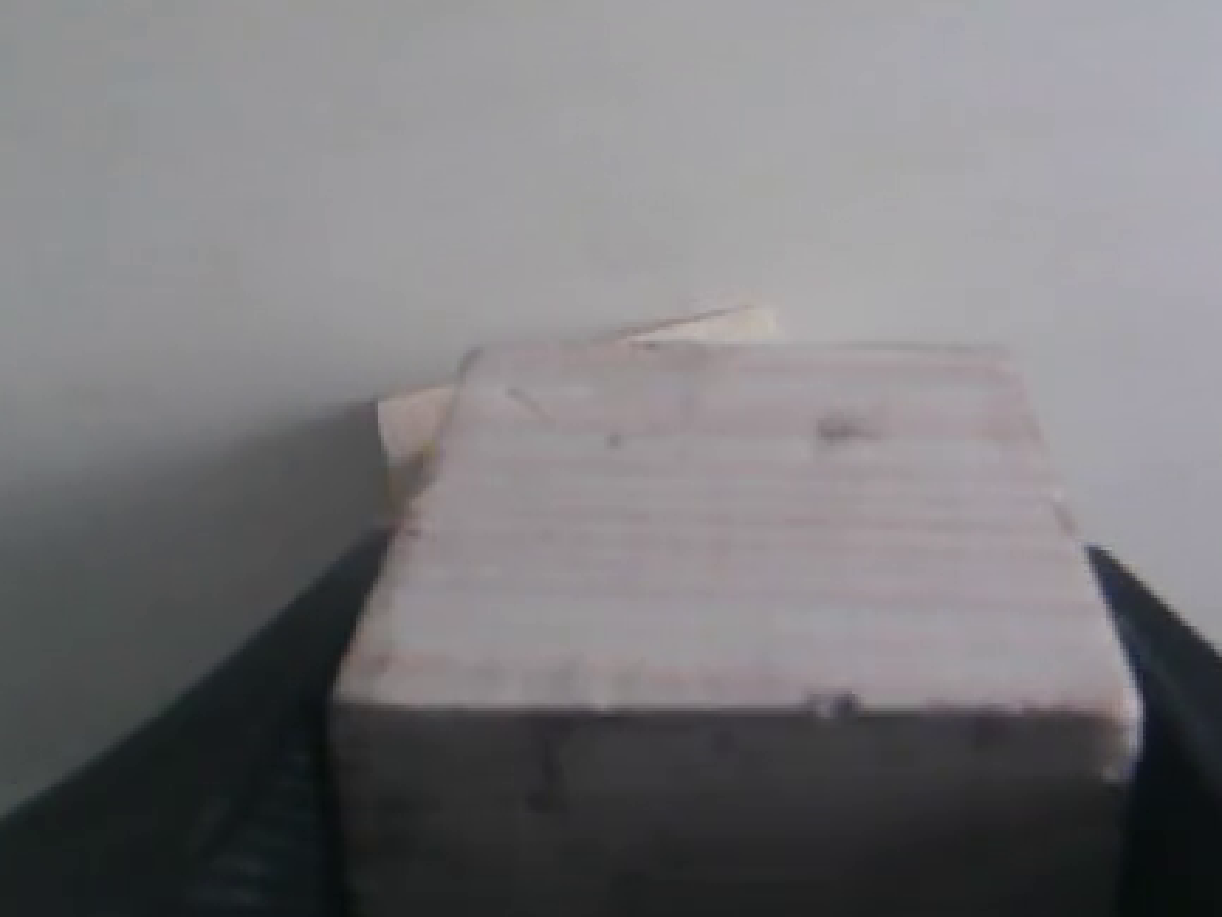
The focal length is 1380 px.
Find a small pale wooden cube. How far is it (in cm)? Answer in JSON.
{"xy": [735, 701], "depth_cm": 8.1}
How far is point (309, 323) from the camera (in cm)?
33.3
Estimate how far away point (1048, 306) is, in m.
0.376
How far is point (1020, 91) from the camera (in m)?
0.378
